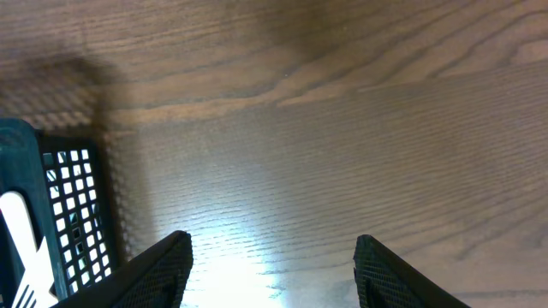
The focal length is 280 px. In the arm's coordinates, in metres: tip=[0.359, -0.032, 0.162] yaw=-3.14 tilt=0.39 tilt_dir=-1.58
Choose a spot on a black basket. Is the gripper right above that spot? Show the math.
Black basket: pixel (50, 165)
Going straight down, the gripper lands at: (271, 182)
Error right in the picture ≈ -0.160 m
Error up in the picture ≈ 0.021 m
Picture right, in the arm's axes = (cos(yaw), sin(yaw)) = (cos(-3.14), sin(-3.14)) = (-1.000, -0.002)
Picture up, in the arm's axes = (-sin(yaw), cos(yaw)) = (0.002, -1.000)
Move = error right × picture right + error up × picture up = -0.160 × (-1.000, -0.002) + 0.021 × (0.002, -1.000) = (0.160, -0.021) m
New position = tip + move = (0.359, -0.032) + (0.160, -0.021) = (0.519, -0.053) m
Length of the move = √(0.160² + (-0.021)²) = 0.161 m
Lined up (within 0.02 m)? 0.161 ≥ 0.02, so no
